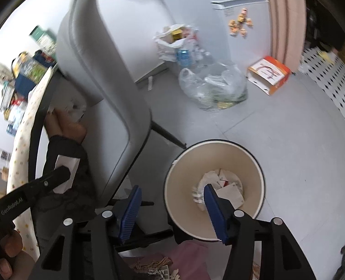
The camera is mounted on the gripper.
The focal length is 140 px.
Prompt: Estimate the extra distance from the camera to the orange box at (268, 74) compared with the grey padded chair at (98, 63).
Response: The gap is 42.6 cm.

Prompt: Estimate the extra distance from the camera to pixel (98, 107) compared with pixel (226, 220).
Response: The gap is 49.7 cm.

Prompt: Estimate the extra distance from the camera to pixel (159, 189) compared with pixel (117, 184).
Response: The gap is 35.4 cm.

Prompt: Of pixel (211, 113) and pixel (87, 136), which sits deeper in the scene?
Response: Probably pixel (211, 113).

